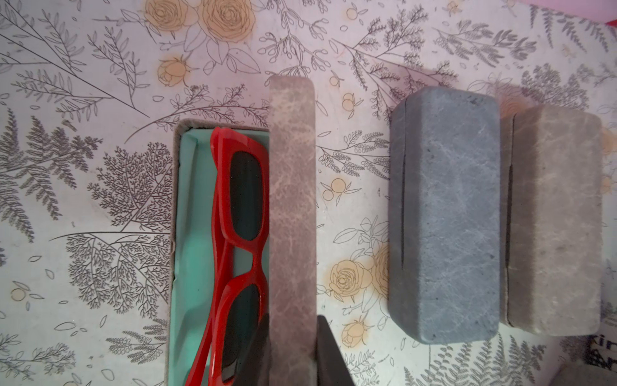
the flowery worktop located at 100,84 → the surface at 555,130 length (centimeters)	32.7
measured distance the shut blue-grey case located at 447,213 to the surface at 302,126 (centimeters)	12.2
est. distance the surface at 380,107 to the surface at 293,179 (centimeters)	13.6
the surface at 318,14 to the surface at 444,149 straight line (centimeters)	13.8
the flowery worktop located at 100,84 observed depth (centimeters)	14.5
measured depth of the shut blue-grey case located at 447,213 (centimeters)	14.4
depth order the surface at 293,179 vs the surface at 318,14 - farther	surface at 318,14
